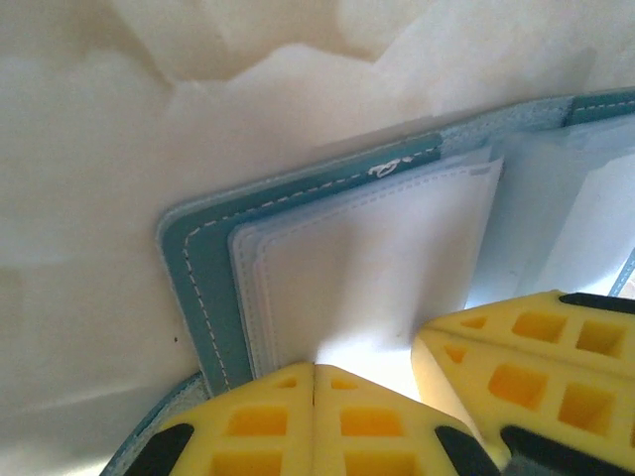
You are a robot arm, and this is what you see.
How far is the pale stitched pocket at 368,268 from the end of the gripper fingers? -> ~3.2 cm
